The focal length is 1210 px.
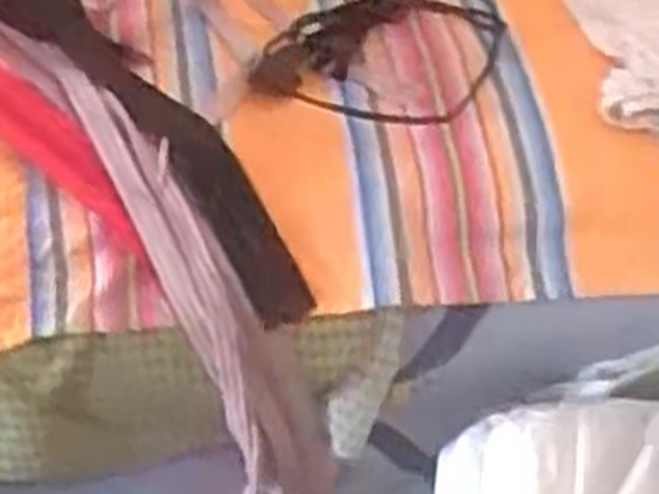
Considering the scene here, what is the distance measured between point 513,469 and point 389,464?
0.105 meters

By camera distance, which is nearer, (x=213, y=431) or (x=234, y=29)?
(x=213, y=431)

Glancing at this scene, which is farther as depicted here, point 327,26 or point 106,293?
point 327,26

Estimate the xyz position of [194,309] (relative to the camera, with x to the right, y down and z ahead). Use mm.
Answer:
(-71, 33, 641)

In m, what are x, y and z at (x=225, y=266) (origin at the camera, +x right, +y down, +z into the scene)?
(-0.055, 0.010, 0.646)

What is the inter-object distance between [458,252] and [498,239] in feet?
0.084

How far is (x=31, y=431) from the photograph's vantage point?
24.95 inches

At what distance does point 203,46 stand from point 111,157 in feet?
0.362

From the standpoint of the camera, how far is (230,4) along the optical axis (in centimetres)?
76.5

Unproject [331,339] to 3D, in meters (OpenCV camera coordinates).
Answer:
(0.001, 0.049, 0.644)

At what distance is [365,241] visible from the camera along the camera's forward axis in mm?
648

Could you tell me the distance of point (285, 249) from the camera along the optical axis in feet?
2.147

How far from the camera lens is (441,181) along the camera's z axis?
2.262 ft

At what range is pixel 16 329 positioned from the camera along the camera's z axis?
62.3 centimetres

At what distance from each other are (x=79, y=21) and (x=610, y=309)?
0.367 metres

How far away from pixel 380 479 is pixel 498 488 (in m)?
0.104

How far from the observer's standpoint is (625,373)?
689 millimetres

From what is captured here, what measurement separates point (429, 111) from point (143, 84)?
165 mm

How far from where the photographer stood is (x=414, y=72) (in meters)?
0.720

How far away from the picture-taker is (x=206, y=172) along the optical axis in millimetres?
662
